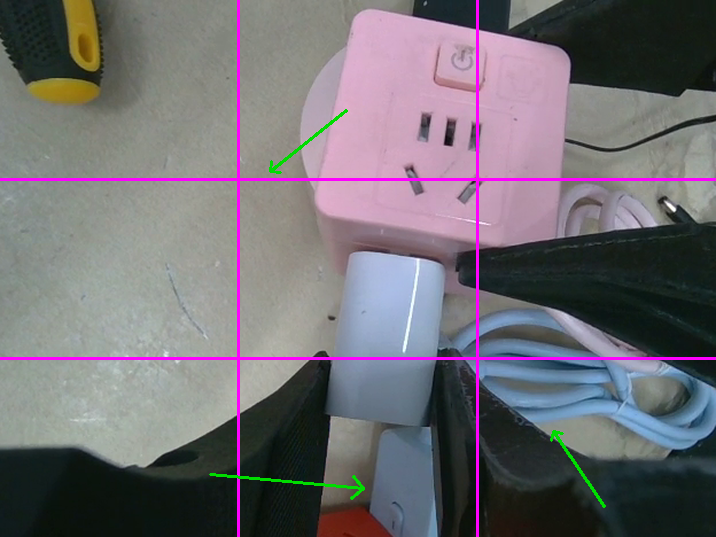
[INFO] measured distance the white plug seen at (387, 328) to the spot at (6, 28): 0.16 m
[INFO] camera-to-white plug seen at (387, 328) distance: 0.12 m
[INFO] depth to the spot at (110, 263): 0.21 m
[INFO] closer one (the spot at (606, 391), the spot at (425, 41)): The spot at (425, 41)
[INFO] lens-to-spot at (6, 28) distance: 0.17 m
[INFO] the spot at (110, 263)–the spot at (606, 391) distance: 0.24 m
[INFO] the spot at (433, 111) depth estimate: 0.12 m
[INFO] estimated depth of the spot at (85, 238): 0.21 m
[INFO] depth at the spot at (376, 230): 0.12 m
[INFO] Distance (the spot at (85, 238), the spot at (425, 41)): 0.15 m
